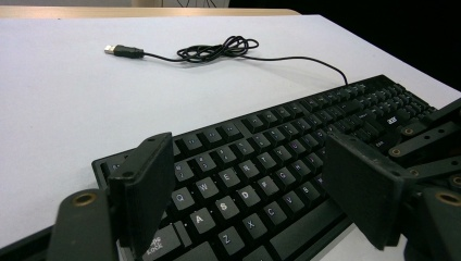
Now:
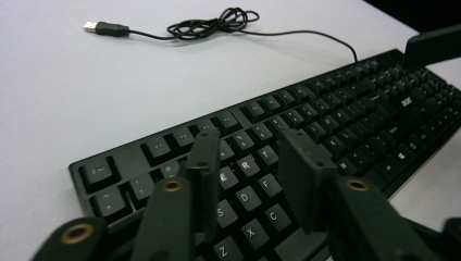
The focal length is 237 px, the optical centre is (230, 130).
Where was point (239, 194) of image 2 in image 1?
[241, 191]
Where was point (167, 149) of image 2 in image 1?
[178, 151]
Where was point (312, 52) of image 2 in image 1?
[307, 76]
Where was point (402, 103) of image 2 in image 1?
[388, 122]
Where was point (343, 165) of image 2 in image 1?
hidden
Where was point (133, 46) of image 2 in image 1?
[146, 66]
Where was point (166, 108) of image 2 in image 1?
[176, 119]
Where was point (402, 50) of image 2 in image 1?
[389, 76]
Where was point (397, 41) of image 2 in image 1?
[384, 68]
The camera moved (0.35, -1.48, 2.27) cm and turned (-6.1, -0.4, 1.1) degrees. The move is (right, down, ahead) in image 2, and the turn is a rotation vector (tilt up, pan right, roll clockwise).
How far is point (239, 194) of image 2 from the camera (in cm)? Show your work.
Match in image 1: (241, 191)
Lens distortion: small
Without the rotation = (241, 191) rotated by (6.1, 0.4, -1.1) degrees = (243, 165)
Parallax in y = 165 - 194 = -29 px
Pixels from centre = 165 - 130 = 35 px
Depth = (focal length * move down - pixels from centre * move ahead) / parallax = (237 * (-1.48) - 35 * 2.27) / (-29) = (-350.76 - 79.45) / (-29) = -430.21 / (-29) = 14.8 cm
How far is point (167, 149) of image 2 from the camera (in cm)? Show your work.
Match in image 1: (178, 151)
Lens distortion: small
Without the rotation = (178, 151) rotated by (6.1, 0.4, -1.1) degrees = (180, 127)
Parallax in y = 127 - 149 = -22 px
Pixels from centre = 127 - 130 = -3 px
Depth = (focal length * move down - pixels from centre * move ahead) / parallax = (237 * (-1.48) - (-3) * 2.27) / (-22) = (-350.76 - (-6.81)) / (-22) = -343.95 / (-22) = 15.6 cm
